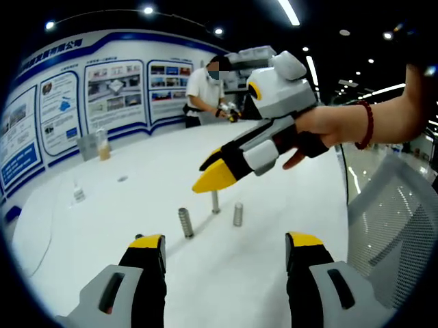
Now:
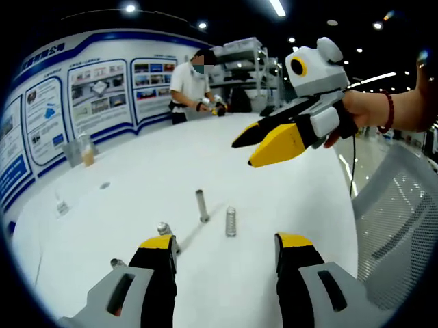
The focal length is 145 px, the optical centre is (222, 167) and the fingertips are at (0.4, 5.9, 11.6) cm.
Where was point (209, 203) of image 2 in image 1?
[220, 198]
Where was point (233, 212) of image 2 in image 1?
[241, 207]
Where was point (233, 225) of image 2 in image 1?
[240, 217]
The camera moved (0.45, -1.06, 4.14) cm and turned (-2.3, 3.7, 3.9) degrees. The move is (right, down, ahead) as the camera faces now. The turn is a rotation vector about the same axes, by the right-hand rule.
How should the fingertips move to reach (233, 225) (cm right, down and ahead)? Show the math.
In image 1: (240, 217)
Lens distortion: small
With the camera's turn undone = (240, 217) rotated by (2.3, -3.7, -3.9) degrees = (233, 209)
Parallax in y = 209 - 225 = -16 px
Pixels from centre = 209 - 167 = 42 px
Depth = (focal length × move down - pixels from centre × move ahead) / parallax = (145 × (-1.06) - 42 × 4.14) / (-16) = (-153.7 - 173.88) / (-16) = -327.58 / (-16) = 20.5 cm
Right of the camera ≈ 1.5 cm
Down from the camera ≈ 8.6 cm
Offset = (right, down, depth) - fingertips = (1.5, 8.6, 20.5) - (0.4, 5.9, 11.6) = (1.1, 2.7, 8.9) cm
Between the fingers? no
